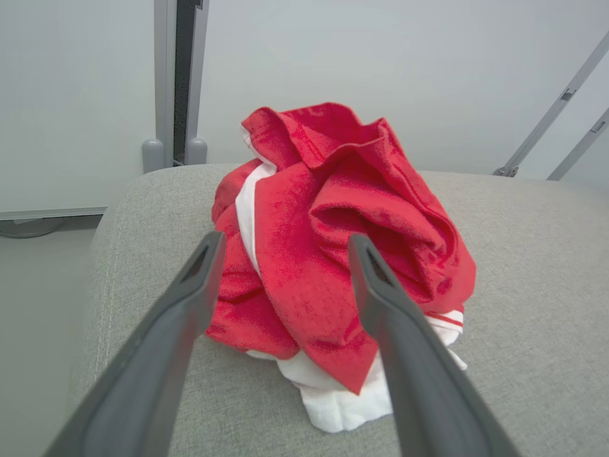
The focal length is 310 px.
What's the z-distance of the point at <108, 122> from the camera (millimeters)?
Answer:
508 millimeters.
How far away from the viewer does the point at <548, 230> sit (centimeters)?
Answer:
42.0 centimeters.
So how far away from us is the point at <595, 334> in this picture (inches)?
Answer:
11.4 inches.
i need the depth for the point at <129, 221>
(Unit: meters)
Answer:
0.264 meters.
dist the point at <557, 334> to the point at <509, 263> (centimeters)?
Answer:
8.2 centimeters.
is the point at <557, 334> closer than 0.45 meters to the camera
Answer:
Yes.
